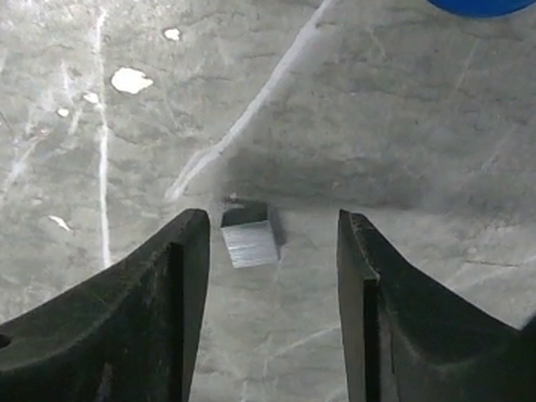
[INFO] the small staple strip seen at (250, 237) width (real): 1.3 centimeters.
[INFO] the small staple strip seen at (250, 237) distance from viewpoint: 16.1 centimeters.
